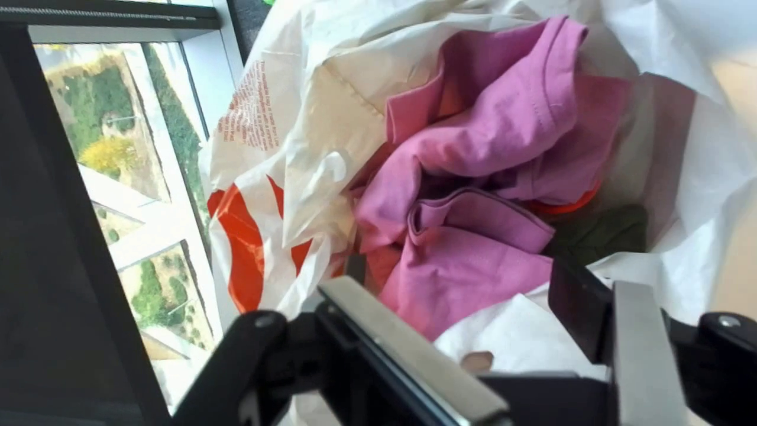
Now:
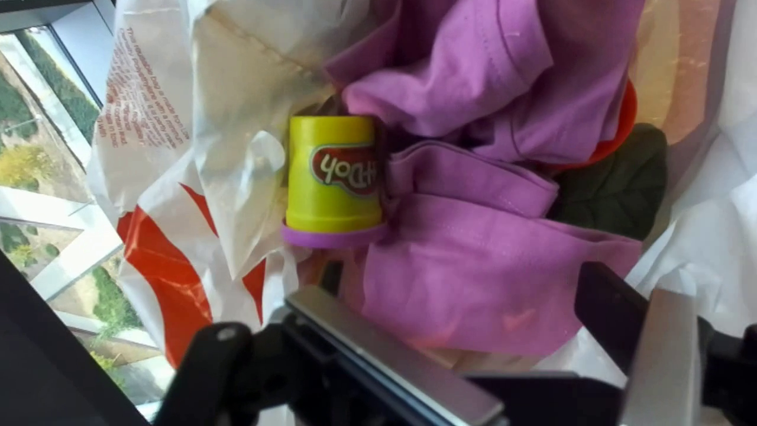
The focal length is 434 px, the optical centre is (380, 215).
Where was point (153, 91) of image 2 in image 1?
[264, 106]
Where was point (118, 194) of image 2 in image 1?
[216, 175]
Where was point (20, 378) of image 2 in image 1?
[68, 329]
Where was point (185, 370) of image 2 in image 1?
on the gripper
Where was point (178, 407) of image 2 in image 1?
on the gripper
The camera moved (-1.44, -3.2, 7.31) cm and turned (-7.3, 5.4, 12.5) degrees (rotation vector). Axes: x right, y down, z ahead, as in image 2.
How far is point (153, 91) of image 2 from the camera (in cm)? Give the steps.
Match in image 1: (264, 106)
Lens distortion: small
Corrected for the turn = (264, 106) rotated by (7.3, -5.4, -12.5) degrees = (185, 75)
Disparity in x = 185 - 153 = 32 px
Pixels from centre = 185 - 380 = -195 px
Depth = (focal length * move right - pixels from centre * move ahead) / disparity = (434 * (-1.44) - (-195) * 7.31) / 32 = (-624.96 - (-1425.45)) / 32 = 800.49 / 32 = 25.0 cm
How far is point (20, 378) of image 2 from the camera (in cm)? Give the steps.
Match in image 1: (68, 329)
Lens distortion: small
Corrected for the turn = (68, 329) rotated by (7.3, -5.4, -12.5) degrees = (43, 349)
Disparity in y = 349 - 378 = -29 px
Pixels from centre = 349 - 215 = 134 px
Depth = (focal length * move down - pixels from centre * move ahead) / disparity = (434 * (-3.2) - 134 * 7.31) / (-29) = (-1388.8 - 979.54) / (-29) = -2368.34 / (-29) = 81.7 cm
